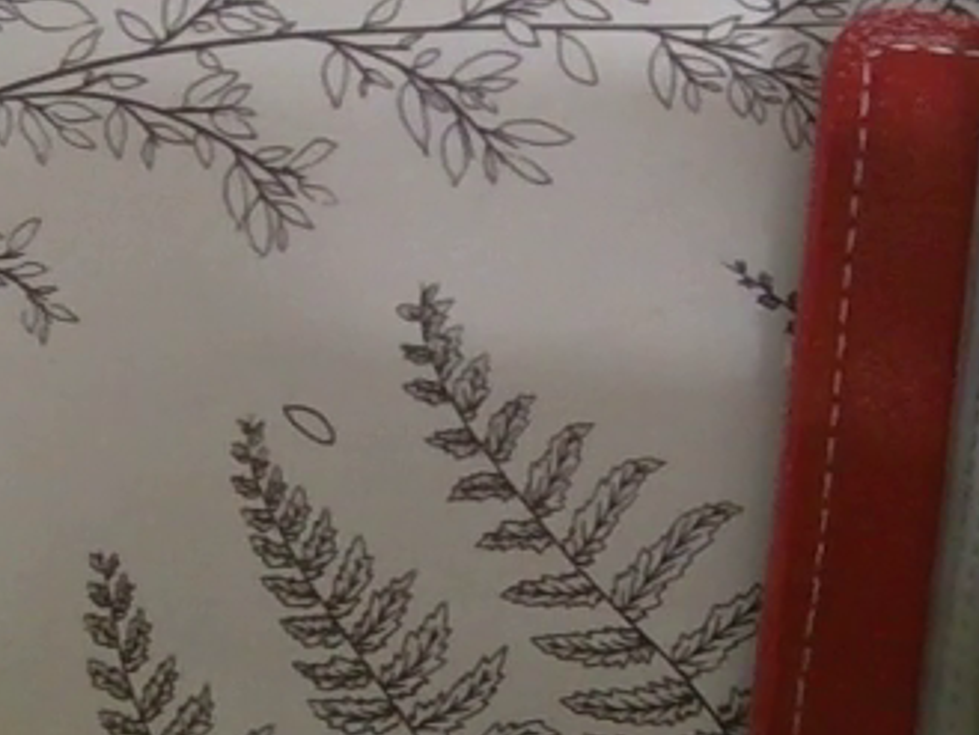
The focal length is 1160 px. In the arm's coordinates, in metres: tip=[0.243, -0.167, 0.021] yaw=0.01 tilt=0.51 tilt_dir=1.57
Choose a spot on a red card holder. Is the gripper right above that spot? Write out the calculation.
Red card holder: at (855, 504)
Going straight down, the gripper lands at: (453, 627)
Error right in the image ≈ 0.034 m
Error up in the image ≈ 0.011 m
Image right, in the arm's axes = (cos(yaw), sin(yaw)) = (cos(0.01), sin(0.01)) = (1.000, 0.010)
Image up, in the arm's axes = (-sin(yaw), cos(yaw)) = (-0.010, 1.000)
Move = error right × image right + error up × image up = 0.034 × (1.000, 0.010) + 0.011 × (-0.010, 1.000) = (0.034, 0.011) m
Target = tip + move = (0.243, -0.167) + (0.034, 0.011) = (0.277, -0.156) m
Length of the move = √(0.034² + 0.011²) = 0.036 m
Lined up (within 0.02 m)? 0.036 ≥ 0.02, so no
